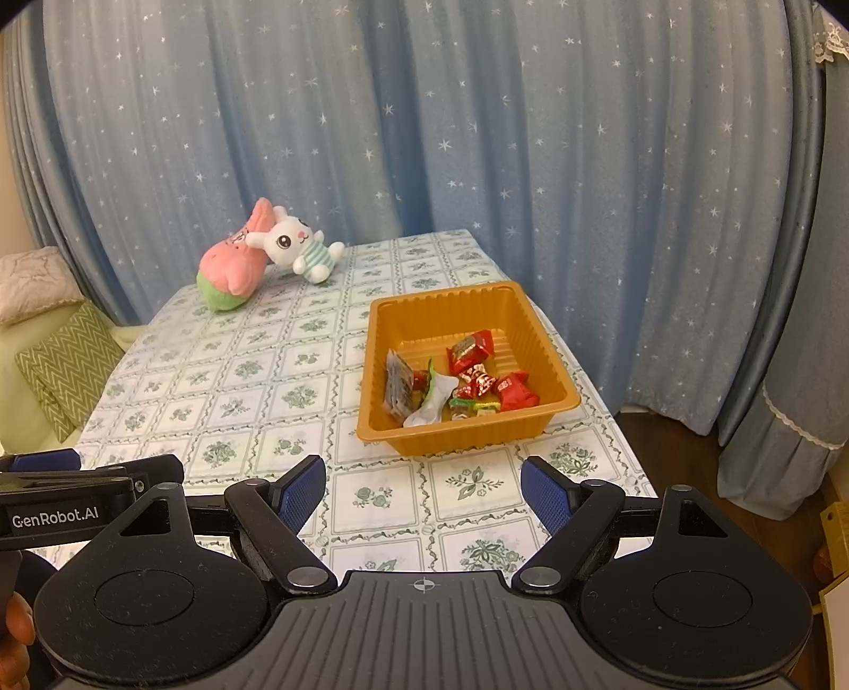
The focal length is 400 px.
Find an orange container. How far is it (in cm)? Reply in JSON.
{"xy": [419, 324], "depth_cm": 57.7}
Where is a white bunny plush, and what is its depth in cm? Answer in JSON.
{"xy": [290, 243], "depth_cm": 73.7}
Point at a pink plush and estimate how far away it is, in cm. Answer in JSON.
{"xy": [231, 272], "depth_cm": 69.3}
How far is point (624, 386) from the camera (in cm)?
126.3
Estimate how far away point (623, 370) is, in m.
1.202
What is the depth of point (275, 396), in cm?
52.7
